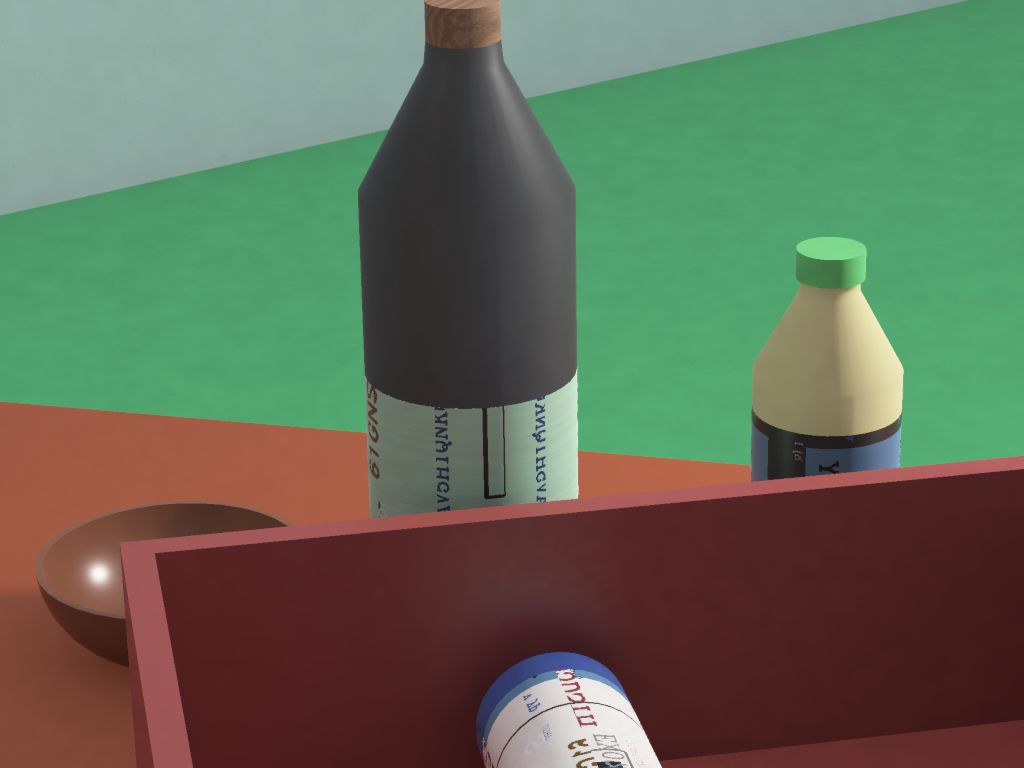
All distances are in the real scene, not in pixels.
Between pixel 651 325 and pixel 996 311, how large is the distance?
0.42 meters

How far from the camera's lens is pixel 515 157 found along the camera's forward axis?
1.10 meters

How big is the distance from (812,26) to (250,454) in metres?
3.28

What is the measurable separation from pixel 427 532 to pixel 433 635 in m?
0.05

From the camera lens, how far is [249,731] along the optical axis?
112.3 centimetres

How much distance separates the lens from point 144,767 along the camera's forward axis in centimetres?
103.6

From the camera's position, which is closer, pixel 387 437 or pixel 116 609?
pixel 387 437

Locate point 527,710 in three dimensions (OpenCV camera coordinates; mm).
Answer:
(6, 126, 1087)

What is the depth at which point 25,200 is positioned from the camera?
3864 mm

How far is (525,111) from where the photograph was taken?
1.11 m

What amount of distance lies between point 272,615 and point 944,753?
0.29m

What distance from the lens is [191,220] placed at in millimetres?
3816

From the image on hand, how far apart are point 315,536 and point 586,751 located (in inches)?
5.48

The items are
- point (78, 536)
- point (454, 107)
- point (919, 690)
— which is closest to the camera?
point (454, 107)

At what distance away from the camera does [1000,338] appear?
3365 mm

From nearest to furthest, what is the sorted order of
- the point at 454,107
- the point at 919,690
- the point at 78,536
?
the point at 454,107 → the point at 919,690 → the point at 78,536

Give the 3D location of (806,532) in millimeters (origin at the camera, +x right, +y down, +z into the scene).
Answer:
(119, 60, 1138)

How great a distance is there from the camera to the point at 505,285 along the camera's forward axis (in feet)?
3.63

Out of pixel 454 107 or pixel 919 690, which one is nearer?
pixel 454 107

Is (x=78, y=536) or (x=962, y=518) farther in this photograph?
(x=78, y=536)

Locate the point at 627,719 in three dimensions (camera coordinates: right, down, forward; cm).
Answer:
(4.4, 12.9, 108.4)

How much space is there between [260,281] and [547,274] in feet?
8.19

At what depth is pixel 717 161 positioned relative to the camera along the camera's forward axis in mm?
4020
